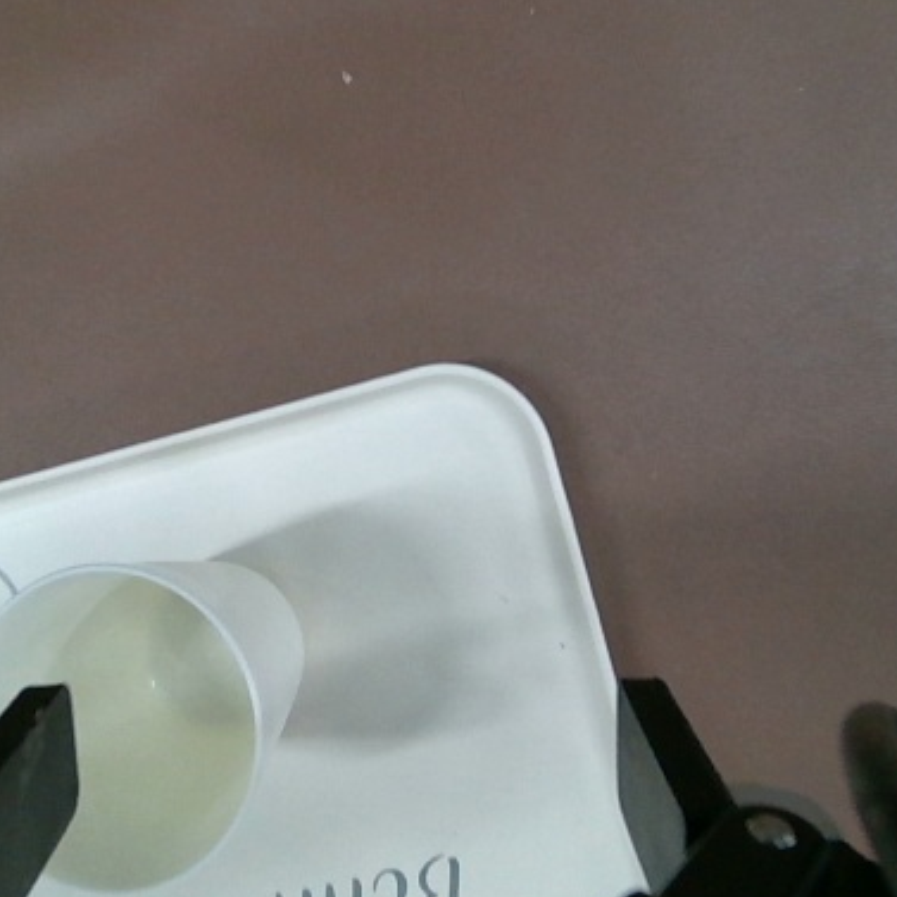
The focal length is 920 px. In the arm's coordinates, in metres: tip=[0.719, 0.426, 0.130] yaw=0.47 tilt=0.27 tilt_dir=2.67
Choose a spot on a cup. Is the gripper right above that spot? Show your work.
Cup: pixel (179, 655)
Where the gripper would land: (433, 588)
Offset right in the picture ≈ -0.082 m
Offset up in the picture ≈ -0.021 m
Picture right, in the arm's axes = (cos(yaw), sin(yaw)) = (cos(0.47), sin(0.47)) = (0.892, 0.453)
Picture up, in the arm's axes = (-sin(yaw), cos(yaw)) = (-0.453, 0.892)
Move = offset right × picture right + offset up × picture up = -0.082 × (0.892, 0.453) + (-0.021) × (-0.453, 0.892) = (-0.064, -0.056) m
Target = tip + move = (0.719, 0.426) + (-0.064, -0.056) = (0.655, 0.370) m
Length of the move = √((-0.064)² + (-0.056)²) = 0.085 m
Lined up (within 0.02 m)? 0.085 ≥ 0.02, so no
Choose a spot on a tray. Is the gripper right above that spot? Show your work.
Tray: pixel (438, 783)
Where the gripper would land: (433, 588)
Offset right in the picture ≈ 0.001 m
Offset up in the picture ≈ -0.061 m
Picture right, in the arm's axes = (cos(yaw), sin(yaw)) = (cos(0.47), sin(0.47)) = (0.892, 0.453)
Picture up, in the arm's axes = (-sin(yaw), cos(yaw)) = (-0.453, 0.892)
Move = offset right × picture right + offset up × picture up = 0.001 × (0.892, 0.453) + (-0.061) × (-0.453, 0.892) = (0.029, -0.054) m
Target = tip + move = (0.719, 0.426) + (0.029, -0.054) = (0.748, 0.372) m
Length of the move = √(0.029² + (-0.054)²) = 0.061 m
Lined up (within 0.02 m)? 0.061 ≥ 0.02, so no
